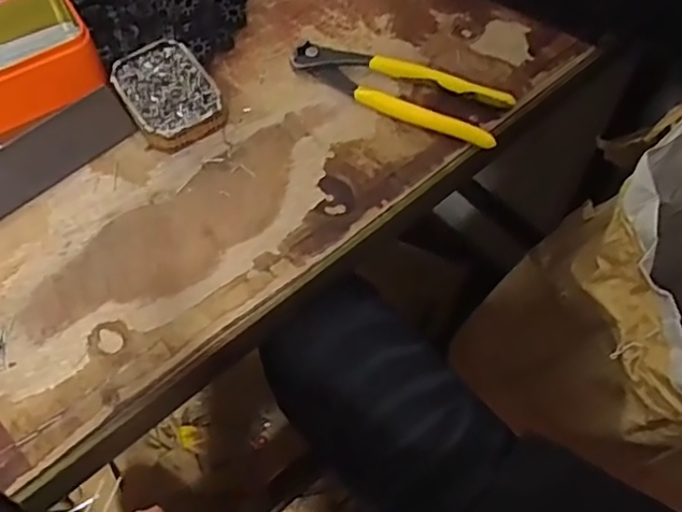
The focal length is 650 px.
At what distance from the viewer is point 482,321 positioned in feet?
2.381

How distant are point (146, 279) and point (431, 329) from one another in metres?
0.922

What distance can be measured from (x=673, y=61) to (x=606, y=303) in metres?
0.275

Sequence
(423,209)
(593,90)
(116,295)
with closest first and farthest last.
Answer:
(116,295)
(593,90)
(423,209)

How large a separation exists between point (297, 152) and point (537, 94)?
182mm

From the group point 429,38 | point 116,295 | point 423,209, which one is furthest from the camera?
point 423,209

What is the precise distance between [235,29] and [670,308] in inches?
14.95

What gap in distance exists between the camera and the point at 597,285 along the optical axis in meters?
0.507

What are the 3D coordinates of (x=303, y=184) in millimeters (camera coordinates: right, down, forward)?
(-26, -49, 447)

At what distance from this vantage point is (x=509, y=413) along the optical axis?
0.695 meters

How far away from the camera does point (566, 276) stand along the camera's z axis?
21.40 inches

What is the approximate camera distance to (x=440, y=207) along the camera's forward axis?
3.798ft

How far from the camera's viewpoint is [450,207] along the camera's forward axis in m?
1.134

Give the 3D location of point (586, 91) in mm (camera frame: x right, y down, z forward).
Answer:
(291, -194, 771)

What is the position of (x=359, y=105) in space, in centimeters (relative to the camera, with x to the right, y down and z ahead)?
(1.4, -11.0, 47.6)

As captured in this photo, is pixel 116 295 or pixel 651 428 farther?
pixel 651 428

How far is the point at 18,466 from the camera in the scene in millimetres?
358

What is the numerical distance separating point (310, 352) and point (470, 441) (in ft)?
0.398

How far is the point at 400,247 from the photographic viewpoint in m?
1.266

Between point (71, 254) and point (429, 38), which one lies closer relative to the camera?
point (71, 254)

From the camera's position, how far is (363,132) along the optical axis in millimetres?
467

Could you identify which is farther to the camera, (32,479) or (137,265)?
(137,265)

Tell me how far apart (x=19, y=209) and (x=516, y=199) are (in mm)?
732
